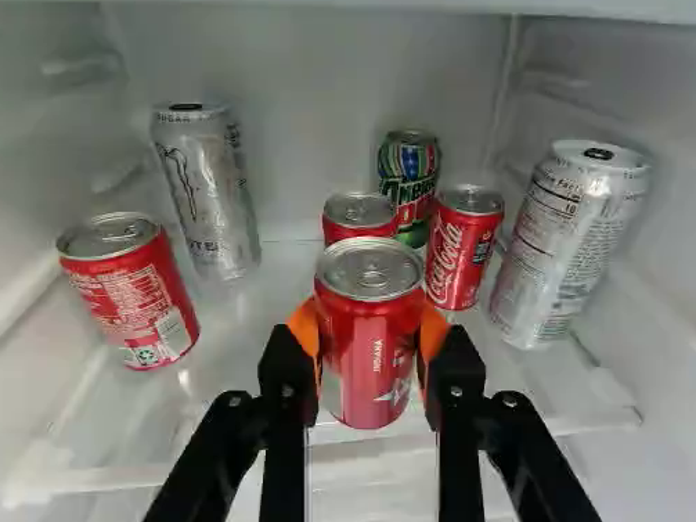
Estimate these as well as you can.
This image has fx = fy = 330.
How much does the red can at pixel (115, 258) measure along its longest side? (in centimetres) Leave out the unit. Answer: 11.0
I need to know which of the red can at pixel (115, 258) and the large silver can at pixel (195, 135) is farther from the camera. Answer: large silver can
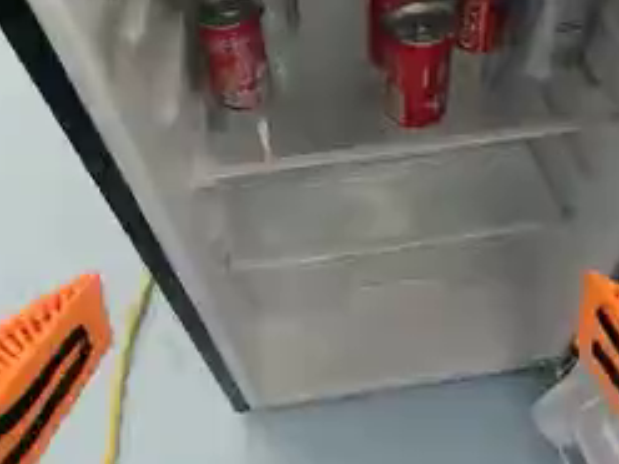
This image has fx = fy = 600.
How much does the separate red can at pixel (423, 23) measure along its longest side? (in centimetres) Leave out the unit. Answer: 10.9
